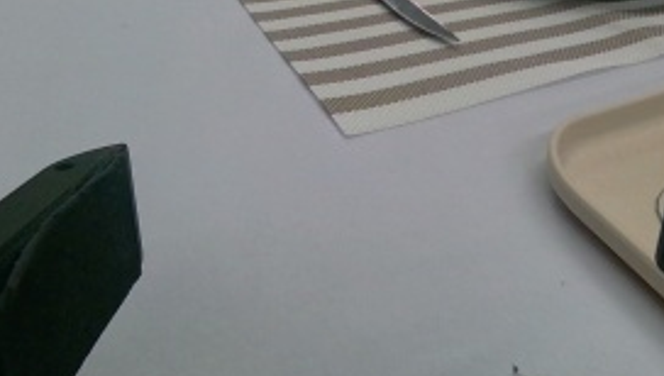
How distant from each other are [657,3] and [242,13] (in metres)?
0.26

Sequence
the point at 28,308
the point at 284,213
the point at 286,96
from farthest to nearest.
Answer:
the point at 286,96, the point at 284,213, the point at 28,308

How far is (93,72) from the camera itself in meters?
0.24

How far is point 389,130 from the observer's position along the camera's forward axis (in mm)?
213

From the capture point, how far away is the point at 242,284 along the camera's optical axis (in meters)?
0.16

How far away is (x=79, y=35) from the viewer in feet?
0.85

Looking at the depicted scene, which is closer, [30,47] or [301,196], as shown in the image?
[301,196]

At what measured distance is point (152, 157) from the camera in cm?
19.8

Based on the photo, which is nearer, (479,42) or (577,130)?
(577,130)

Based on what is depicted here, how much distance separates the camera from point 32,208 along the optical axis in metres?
0.07

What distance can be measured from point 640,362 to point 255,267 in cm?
11.2

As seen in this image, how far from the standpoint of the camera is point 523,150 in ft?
0.68

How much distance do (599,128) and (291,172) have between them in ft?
0.40

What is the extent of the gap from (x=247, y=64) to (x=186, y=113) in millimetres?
44

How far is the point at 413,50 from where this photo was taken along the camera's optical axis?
26.2 centimetres

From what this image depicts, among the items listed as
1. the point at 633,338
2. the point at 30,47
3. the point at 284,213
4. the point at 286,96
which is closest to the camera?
the point at 633,338

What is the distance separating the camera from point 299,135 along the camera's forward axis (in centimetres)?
21.0

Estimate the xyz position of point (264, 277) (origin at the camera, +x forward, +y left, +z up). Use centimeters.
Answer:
(16.2, 2.0, -2.7)

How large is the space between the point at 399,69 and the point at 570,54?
0.09 m

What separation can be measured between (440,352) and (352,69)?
0.14 m

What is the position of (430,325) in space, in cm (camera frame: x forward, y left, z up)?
(15.1, -2.8, -3.9)

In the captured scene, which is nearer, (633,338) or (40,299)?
(40,299)

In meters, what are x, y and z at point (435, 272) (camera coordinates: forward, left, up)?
(0.164, -0.032, -0.026)
